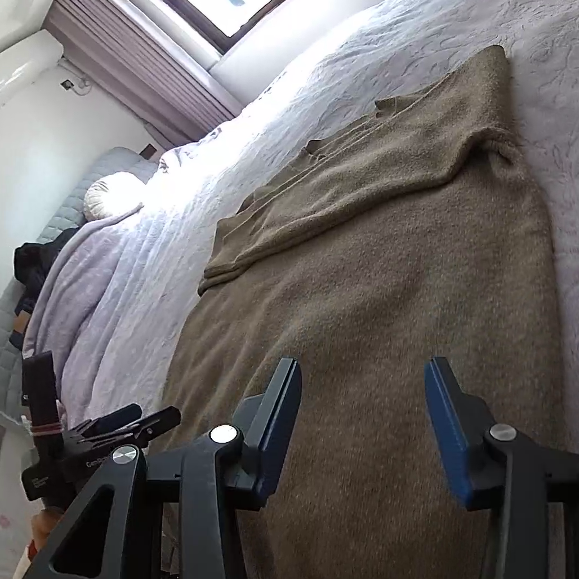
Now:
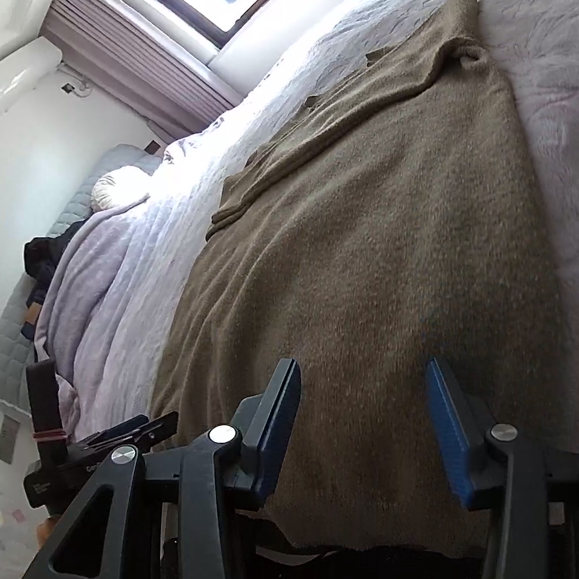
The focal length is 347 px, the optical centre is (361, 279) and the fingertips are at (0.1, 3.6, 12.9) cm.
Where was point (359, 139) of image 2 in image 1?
[367, 241]
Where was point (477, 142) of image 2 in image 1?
[504, 308]
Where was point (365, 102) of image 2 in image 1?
[375, 185]
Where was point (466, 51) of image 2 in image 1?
[497, 148]
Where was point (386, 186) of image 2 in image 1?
[397, 328]
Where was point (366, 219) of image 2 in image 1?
[374, 368]
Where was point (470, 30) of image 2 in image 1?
[502, 114]
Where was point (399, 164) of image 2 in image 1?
[412, 300]
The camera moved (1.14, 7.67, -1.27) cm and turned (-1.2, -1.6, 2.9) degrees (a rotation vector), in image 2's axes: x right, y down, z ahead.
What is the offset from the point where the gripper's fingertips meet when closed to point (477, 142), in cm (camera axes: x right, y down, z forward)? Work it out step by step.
Match in image 1: (504, 308)
Lens distortion: too large to triangulate
Depth ~ 16.1 cm
Right of the camera ~ 5.9 cm
Down from the camera ~ -7.0 cm
From the fingertips = (right, down, depth) - fingertips = (5.9, -7.0, 16.1) - (0.1, 3.6, 12.9) = (5.8, -10.6, 3.2) cm
Would the fingertips close on that exact spot? no
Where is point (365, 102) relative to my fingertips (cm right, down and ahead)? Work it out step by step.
Match in image 1: (375, 185)
Lens distortion: too large to triangulate
Depth ~ 27.4 cm
Right of the camera ~ 0.4 cm
Down from the camera ~ -15.5 cm
From the fingertips = (right, down, depth) - fingertips = (0.4, -15.5, 27.4) - (0.1, 3.6, 12.9) = (0.3, -19.1, 14.5) cm
Would the fingertips close on that exact spot? no
